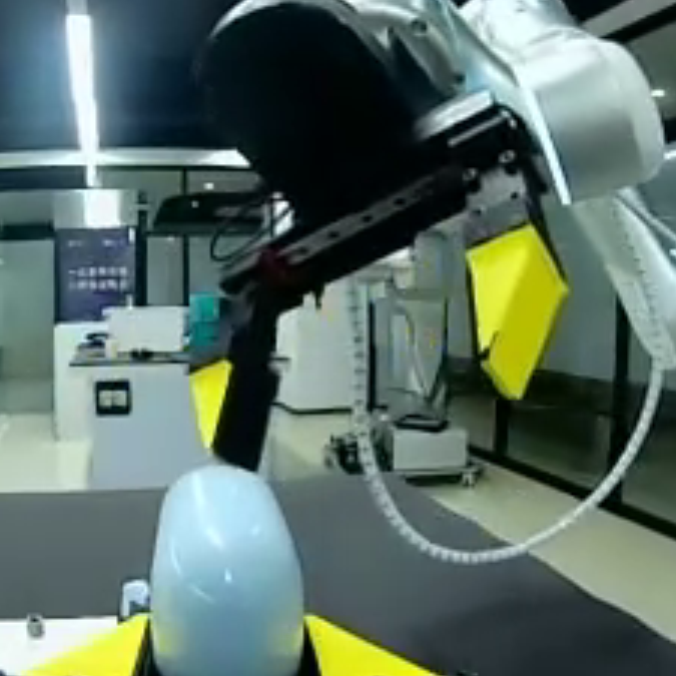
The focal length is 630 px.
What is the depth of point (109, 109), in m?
4.344
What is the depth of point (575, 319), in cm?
305.2
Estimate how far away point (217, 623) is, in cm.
9.1
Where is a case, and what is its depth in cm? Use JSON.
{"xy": [229, 602], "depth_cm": 9.1}
